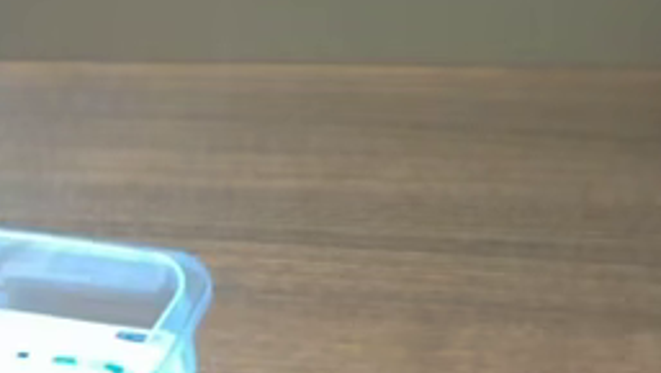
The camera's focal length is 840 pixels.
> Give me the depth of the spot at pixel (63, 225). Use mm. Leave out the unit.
479
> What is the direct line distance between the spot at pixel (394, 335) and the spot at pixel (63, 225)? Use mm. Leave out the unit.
206
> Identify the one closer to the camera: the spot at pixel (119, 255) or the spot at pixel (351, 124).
spot at pixel (119, 255)
